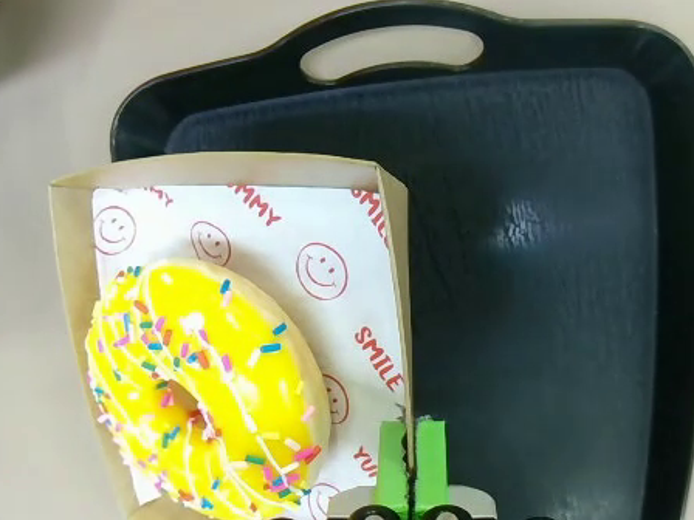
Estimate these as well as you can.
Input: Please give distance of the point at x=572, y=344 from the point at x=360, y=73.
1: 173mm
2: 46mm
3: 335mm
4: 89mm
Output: 1: 173mm
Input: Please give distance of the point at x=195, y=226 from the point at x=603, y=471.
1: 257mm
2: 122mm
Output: 1: 257mm
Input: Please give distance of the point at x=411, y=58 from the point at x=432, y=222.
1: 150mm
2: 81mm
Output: 2: 81mm
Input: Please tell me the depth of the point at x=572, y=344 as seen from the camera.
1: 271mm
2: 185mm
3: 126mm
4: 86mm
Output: 1: 271mm
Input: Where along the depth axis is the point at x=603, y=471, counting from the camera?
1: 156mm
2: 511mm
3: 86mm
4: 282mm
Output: 4: 282mm
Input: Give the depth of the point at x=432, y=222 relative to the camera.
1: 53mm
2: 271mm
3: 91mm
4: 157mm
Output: 2: 271mm
